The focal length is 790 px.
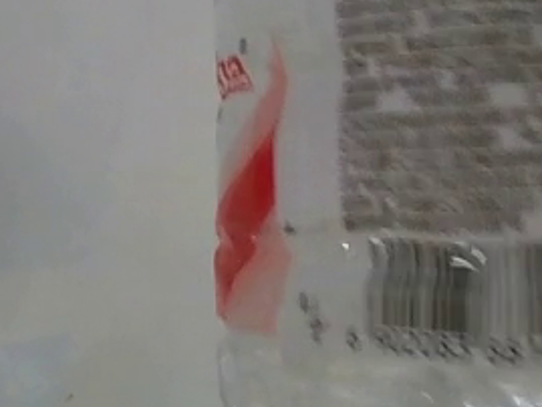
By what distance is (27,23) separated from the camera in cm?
20.7

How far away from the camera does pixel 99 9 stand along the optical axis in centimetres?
19.4

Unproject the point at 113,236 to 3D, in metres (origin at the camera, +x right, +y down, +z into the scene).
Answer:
(-0.037, 0.008, 0.196)

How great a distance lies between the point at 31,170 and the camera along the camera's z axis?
0.687 feet

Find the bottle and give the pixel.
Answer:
(434, 260)

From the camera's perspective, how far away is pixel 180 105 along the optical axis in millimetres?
182

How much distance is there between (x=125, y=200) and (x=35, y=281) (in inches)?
1.47

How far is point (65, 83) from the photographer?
0.660 ft

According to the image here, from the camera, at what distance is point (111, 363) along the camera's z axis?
19.9cm

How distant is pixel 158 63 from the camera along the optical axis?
0.606 ft

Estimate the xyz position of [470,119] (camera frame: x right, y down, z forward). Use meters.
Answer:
(0.022, -0.009, 0.084)

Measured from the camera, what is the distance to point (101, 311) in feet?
0.654

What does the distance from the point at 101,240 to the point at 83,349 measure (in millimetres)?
28

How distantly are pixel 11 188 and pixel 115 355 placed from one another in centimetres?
5.3
